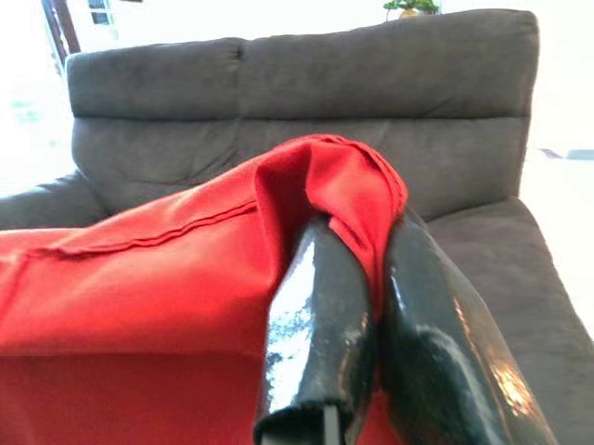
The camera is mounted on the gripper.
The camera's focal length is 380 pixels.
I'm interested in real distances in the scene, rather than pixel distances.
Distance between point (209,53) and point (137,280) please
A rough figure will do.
99 cm.
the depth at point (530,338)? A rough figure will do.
43 cm.
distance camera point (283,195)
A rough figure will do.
8 cm.
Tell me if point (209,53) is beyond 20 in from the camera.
Yes.
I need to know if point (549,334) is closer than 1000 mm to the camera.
Yes.
